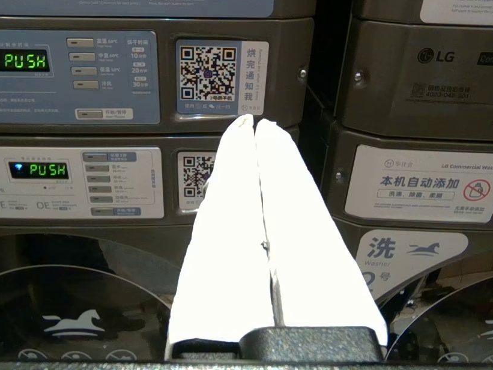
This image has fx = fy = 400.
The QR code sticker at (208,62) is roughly 2.4 in across.
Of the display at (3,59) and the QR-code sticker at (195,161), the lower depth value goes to the display.
